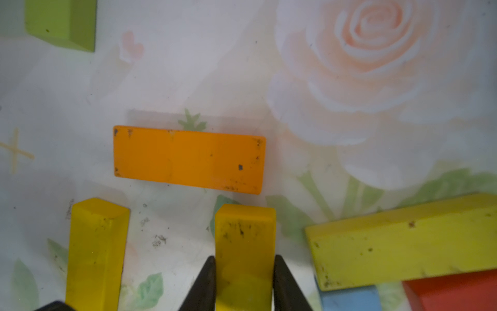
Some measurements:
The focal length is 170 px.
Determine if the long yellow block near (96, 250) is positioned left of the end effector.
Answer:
yes
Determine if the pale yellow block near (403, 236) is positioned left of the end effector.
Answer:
no
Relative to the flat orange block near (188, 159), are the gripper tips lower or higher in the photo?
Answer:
lower
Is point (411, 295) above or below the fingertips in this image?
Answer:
below
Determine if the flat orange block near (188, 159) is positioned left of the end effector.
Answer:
yes
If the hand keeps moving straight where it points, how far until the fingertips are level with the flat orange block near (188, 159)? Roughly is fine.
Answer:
approximately 2 centimetres
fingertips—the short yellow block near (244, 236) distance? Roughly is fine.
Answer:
approximately 2 centimetres
